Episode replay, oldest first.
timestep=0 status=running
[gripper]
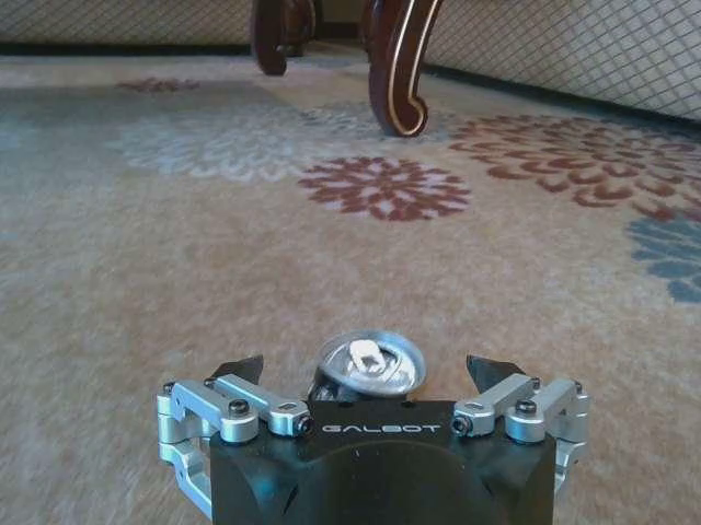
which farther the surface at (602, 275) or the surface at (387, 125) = surface at (387, 125)
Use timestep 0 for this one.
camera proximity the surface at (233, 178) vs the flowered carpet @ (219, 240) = flowered carpet @ (219, 240)
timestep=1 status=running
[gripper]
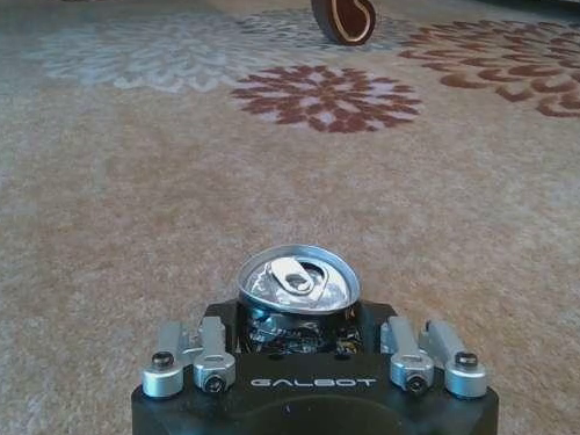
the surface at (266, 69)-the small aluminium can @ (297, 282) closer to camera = small aluminium can @ (297, 282)
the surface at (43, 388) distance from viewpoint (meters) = 0.196
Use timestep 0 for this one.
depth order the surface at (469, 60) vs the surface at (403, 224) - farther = surface at (469, 60)
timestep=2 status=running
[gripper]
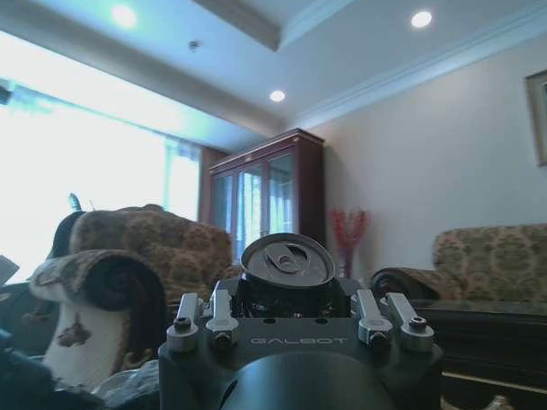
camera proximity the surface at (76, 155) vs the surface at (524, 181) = surface at (524, 181)
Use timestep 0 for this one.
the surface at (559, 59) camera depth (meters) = 0.975
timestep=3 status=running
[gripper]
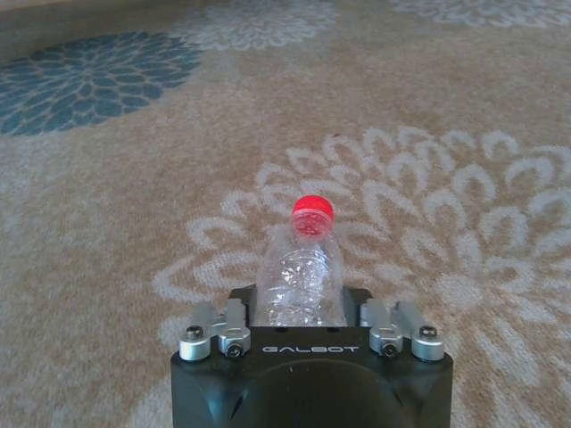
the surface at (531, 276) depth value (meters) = 0.288
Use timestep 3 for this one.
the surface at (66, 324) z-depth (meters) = 0.289
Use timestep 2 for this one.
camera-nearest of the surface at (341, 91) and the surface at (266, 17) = surface at (266, 17)
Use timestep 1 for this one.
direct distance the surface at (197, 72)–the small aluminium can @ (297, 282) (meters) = 0.434
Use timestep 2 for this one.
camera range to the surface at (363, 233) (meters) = 3.214
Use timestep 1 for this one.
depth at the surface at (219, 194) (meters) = 0.332
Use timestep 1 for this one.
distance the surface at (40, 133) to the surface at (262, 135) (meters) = 0.202
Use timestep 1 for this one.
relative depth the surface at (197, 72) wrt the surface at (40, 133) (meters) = 0.161
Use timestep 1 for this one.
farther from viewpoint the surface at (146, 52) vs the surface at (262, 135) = surface at (146, 52)
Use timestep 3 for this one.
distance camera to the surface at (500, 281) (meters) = 0.287
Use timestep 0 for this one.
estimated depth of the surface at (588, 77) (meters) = 0.930
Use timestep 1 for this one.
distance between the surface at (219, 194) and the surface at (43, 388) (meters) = 0.174
